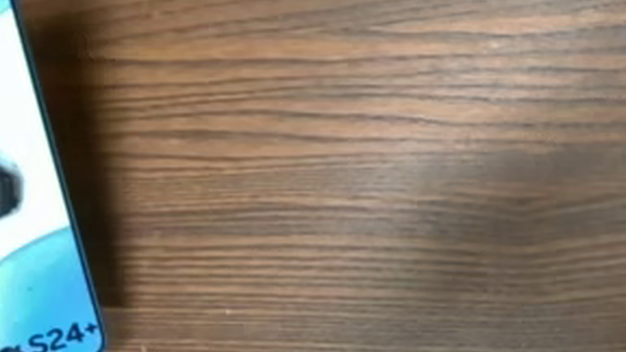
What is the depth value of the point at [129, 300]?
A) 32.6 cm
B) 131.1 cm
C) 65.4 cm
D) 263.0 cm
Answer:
A
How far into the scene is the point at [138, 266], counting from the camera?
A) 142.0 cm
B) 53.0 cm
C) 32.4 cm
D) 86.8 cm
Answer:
C
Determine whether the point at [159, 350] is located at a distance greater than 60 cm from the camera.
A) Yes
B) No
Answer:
B
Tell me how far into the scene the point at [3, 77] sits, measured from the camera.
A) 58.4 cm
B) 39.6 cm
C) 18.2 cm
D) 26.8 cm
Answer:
D
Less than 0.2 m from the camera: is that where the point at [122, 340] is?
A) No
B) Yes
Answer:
A
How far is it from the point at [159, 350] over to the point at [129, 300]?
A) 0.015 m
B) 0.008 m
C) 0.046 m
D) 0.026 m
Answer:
D
